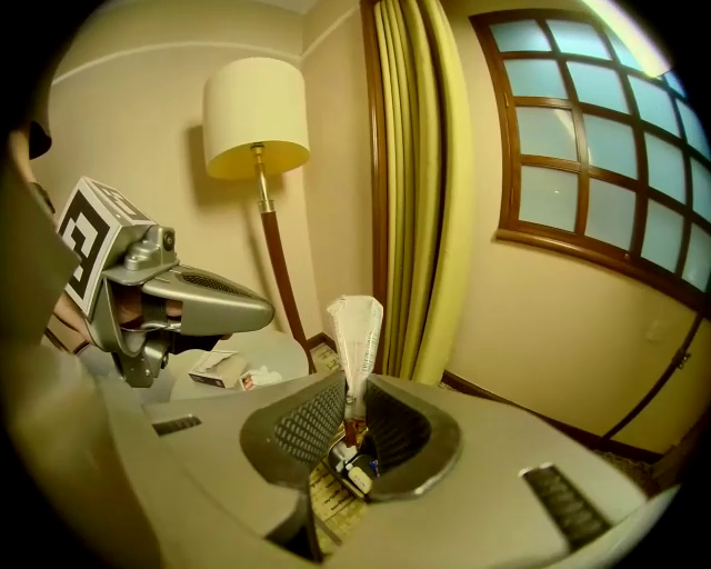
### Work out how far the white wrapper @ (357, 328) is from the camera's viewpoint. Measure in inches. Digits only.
4.5

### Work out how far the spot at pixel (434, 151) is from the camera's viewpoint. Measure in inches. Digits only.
15.3

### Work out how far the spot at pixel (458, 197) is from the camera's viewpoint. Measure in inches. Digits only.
15.3

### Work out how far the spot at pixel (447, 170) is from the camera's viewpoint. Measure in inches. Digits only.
15.4

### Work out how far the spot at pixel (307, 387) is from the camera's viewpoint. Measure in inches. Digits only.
3.2

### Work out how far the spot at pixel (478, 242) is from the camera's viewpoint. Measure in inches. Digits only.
23.6

